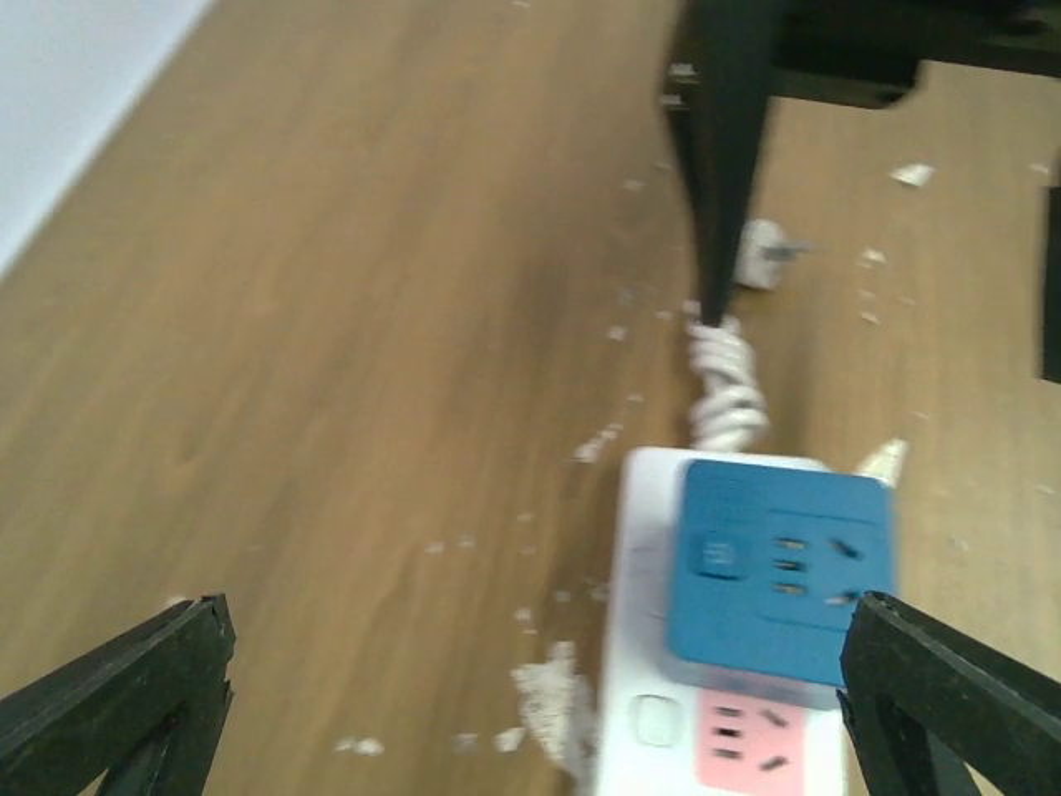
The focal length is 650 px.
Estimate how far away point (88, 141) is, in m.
0.53
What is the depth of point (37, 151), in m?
0.49
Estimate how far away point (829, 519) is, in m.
0.18
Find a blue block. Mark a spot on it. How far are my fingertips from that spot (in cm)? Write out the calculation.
Where the fingertips would meet: pixel (533, 638), depth ≈ 9.5 cm
Blue block: pixel (780, 551), depth ≈ 18.1 cm
Ahead = object depth − fingertip depth = 18.1 − 9.5 = 8.6 cm
Right of the fingertips ≈ 7.0 cm
Down from the fingertips ≈ 0.7 cm
Total distance = √(ahead² + right² + down²) = √(8.6² + 7.0² + 0.7²) = 11.1 cm
